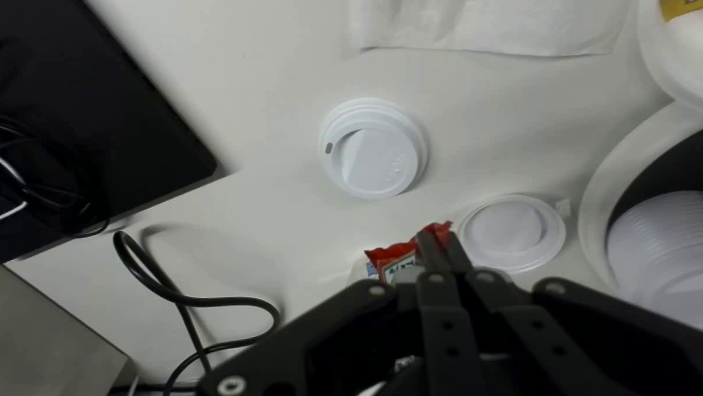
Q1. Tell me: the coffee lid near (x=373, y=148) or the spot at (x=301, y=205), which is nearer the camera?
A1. coffee lid near (x=373, y=148)

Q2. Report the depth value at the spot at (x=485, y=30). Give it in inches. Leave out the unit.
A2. 11.1

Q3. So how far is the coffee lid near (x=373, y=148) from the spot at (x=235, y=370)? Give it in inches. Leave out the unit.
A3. 10.2

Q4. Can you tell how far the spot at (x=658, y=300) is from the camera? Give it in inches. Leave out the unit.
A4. 11.1

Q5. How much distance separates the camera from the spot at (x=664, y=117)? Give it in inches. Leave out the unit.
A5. 11.1

